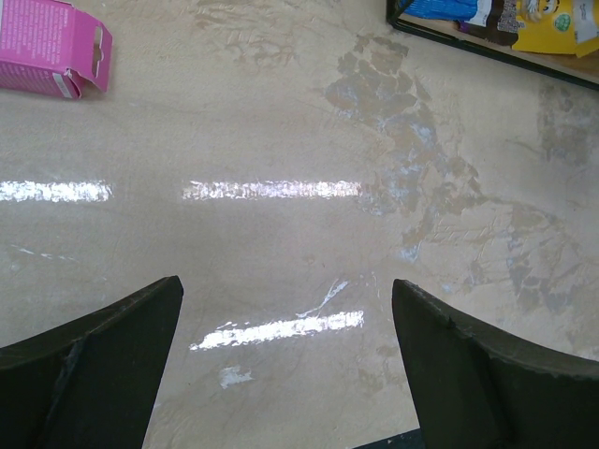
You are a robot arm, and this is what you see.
The scene depth at the spot at (515,250) is 334 millimeters.
The range from the camera to the spot at (274,378) is 251 millimeters.
Of the spot at (145,312) and the spot at (171,28), the shallower in depth is the spot at (145,312).
The spot at (281,324) lies at roughly 254 millimeters from the camera.
From the camera's viewpoint, the farther of the spot at (541,199) and the spot at (125,79) is the spot at (541,199).
